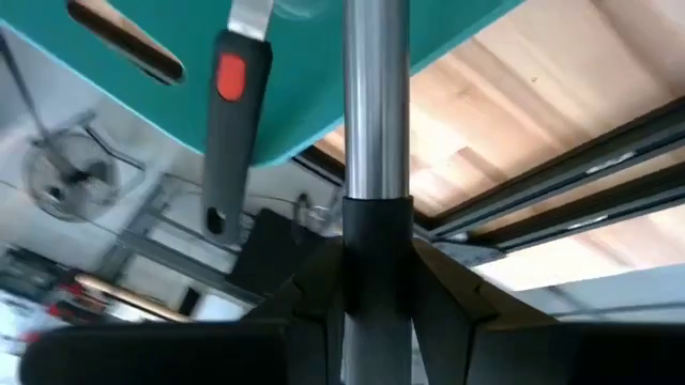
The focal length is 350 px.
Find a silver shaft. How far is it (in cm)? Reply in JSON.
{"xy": [377, 20], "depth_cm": 8.6}
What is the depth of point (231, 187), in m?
0.179
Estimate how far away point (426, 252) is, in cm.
9.1
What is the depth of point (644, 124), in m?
0.226
